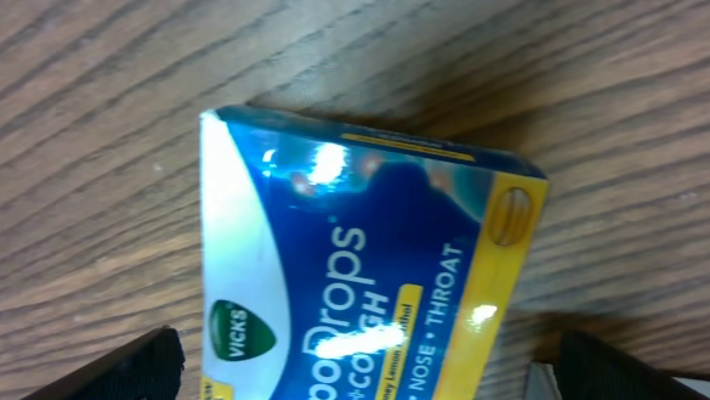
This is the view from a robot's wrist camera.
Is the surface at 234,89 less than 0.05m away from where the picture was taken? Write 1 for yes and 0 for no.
0
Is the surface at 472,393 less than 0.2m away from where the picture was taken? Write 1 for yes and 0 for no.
1
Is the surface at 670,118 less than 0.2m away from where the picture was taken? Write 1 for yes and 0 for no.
1
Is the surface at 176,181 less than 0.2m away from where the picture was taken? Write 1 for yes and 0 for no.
1
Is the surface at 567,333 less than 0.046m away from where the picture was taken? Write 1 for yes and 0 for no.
0
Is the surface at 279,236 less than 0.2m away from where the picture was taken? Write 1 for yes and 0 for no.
1
